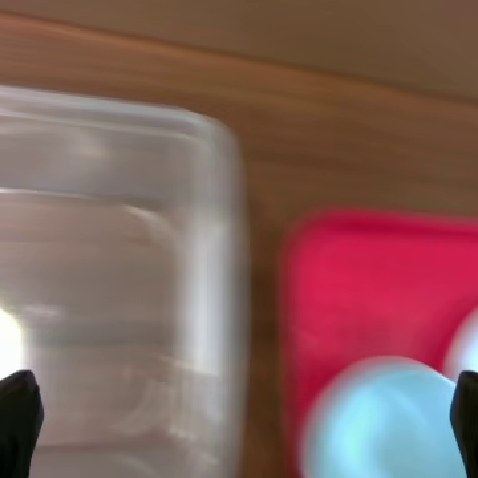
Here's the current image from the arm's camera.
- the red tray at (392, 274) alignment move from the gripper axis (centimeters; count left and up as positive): [-10.9, -9.7]
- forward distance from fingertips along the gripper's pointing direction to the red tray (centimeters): 21.6
